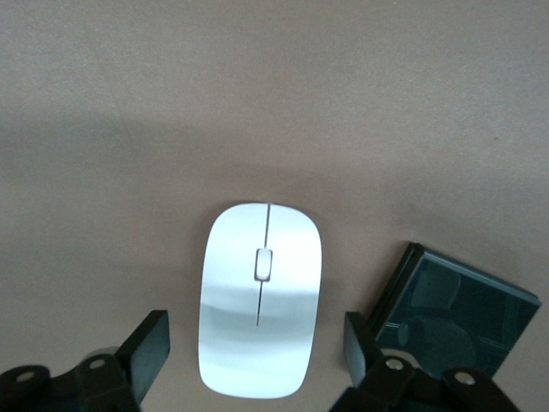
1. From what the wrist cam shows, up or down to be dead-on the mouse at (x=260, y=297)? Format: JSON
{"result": "up"}
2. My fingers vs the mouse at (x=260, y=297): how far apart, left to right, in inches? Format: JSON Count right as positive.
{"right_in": 0.1}
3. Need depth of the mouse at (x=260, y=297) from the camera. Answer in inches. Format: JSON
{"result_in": 6.0}
